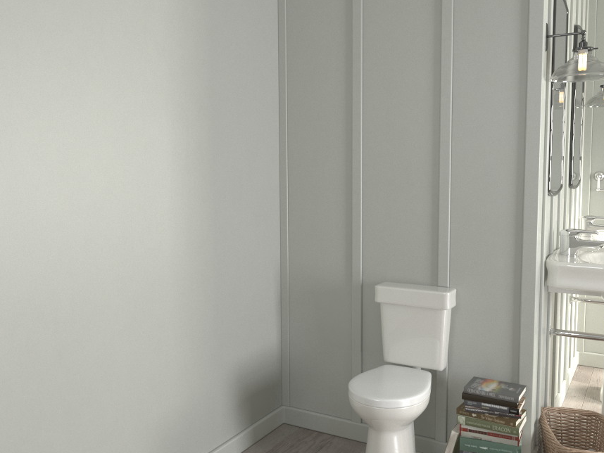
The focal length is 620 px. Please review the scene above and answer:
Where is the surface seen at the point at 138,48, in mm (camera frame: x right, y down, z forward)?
(-579, -632, 2169)

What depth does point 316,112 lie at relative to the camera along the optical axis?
294 cm

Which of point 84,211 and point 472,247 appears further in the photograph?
point 472,247

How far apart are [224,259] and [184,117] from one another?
65 centimetres

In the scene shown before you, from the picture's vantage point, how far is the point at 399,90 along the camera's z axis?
108 inches

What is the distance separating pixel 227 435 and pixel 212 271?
756 millimetres

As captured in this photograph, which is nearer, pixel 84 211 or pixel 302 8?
pixel 84 211

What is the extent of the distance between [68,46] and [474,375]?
2048 millimetres

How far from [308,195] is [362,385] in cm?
96

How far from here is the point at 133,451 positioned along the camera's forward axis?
87.7 inches

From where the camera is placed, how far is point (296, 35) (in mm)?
2958

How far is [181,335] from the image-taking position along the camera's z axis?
244cm

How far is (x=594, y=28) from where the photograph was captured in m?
3.94

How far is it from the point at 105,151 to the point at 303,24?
1.31 metres

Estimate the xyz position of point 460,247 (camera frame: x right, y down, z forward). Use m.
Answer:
(0.67, 0.09, 2.68)

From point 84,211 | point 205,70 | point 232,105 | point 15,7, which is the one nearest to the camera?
point 15,7

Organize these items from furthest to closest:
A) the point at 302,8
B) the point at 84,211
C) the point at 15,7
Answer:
1. the point at 302,8
2. the point at 84,211
3. the point at 15,7

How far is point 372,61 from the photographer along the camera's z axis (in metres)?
2.79

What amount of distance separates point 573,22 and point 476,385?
6.28 ft

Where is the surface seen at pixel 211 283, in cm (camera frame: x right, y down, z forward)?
(-38, 24, 261)

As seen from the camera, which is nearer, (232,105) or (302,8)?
(232,105)

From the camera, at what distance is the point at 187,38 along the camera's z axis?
94.6 inches

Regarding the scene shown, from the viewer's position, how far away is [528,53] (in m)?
2.47
